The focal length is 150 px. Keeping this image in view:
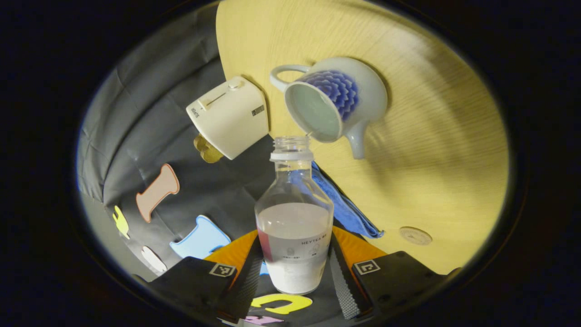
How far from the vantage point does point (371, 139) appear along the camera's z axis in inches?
7.17

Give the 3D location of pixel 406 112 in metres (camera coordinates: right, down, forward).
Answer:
(0.121, -0.064, 0.106)

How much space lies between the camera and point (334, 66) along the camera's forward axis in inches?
3.63

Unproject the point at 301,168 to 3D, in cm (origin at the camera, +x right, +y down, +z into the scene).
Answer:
(0.8, 0.1, 10.2)

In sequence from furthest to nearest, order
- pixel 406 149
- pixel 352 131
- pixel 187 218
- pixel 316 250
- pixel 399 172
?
pixel 187 218
pixel 399 172
pixel 406 149
pixel 352 131
pixel 316 250

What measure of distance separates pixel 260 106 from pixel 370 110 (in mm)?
244

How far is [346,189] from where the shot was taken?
1.138 ft

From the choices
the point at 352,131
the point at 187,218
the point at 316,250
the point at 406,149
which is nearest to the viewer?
the point at 316,250

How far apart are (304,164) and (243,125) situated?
25.4 cm

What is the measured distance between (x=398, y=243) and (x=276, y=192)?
0.493m

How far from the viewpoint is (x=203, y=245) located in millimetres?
384

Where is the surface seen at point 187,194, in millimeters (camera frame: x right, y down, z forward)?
(-366, 111, 411)

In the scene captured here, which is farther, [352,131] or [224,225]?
[224,225]

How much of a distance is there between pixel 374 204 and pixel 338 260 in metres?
0.271

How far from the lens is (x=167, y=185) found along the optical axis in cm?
40.3

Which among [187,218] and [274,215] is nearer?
[274,215]

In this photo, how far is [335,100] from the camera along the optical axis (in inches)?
3.54

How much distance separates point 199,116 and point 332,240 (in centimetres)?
29.8

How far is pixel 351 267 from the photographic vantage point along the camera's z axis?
2.61 inches

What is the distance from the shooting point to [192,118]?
0.712 ft

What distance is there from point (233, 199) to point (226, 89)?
0.369m

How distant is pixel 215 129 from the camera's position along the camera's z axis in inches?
9.58

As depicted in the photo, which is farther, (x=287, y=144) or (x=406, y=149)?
(x=406, y=149)
